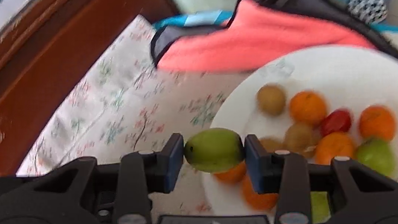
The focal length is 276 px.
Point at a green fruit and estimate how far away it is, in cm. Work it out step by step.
Pixel: (215, 150)
Edges: (208, 129), (219, 172)
Size in pixels = sqrt((219 - 208)**2 + (172 - 129)**2) = 44 px
True size ~ 2.2 cm
Depth = focal length * true size / size in pixels = 276 * 2.2 / 44 = 13.8 cm
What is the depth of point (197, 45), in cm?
32.9
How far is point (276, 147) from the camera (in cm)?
19.9
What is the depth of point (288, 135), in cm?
20.3
